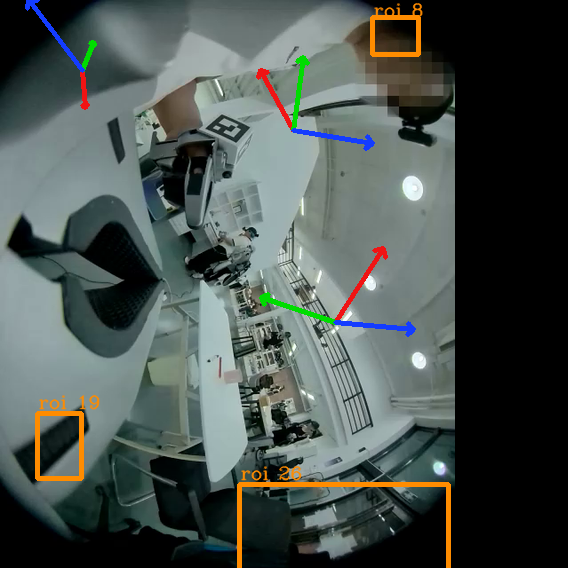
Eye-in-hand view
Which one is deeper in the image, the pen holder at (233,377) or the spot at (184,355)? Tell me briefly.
I'd go with the spot at (184,355).
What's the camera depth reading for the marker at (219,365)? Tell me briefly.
Approximately 0.759 metres.
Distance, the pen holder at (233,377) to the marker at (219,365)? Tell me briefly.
It's about 0.112 metres.
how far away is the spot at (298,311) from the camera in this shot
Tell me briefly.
It's roughly 4.826 metres from the lens.
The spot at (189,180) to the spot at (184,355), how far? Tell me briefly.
They're about 1.093 metres apart.
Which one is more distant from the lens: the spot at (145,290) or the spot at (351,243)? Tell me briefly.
The spot at (351,243) is farther.
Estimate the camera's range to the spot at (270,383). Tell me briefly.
Around 3.758 metres.
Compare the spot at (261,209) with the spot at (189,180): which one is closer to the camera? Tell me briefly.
The spot at (189,180) is closer to the camera.
